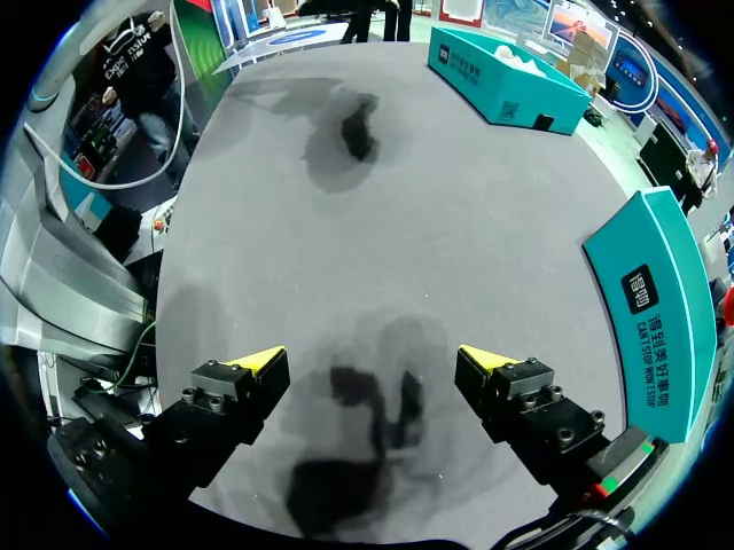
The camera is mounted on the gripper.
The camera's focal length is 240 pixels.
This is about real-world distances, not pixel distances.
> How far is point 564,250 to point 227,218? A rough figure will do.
~0.49 m
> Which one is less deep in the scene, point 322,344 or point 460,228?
point 322,344
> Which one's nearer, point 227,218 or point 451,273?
point 451,273
